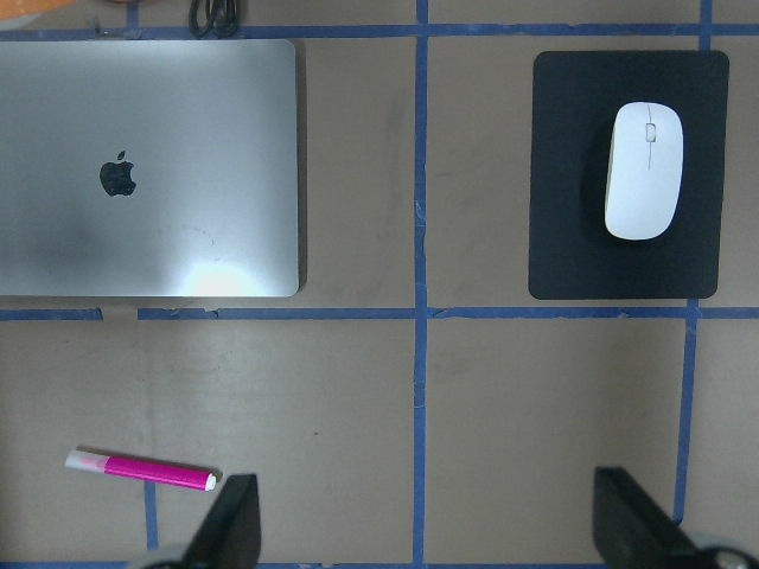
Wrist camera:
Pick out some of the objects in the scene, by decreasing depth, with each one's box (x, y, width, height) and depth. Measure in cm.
pink marker: [65, 449, 152, 42], 49.0 cm
silver laptop: [0, 40, 299, 256], 46.1 cm
black mouse pad: [529, 51, 200, 249], 45.6 cm
white computer mouse: [605, 102, 78, 139], 43.9 cm

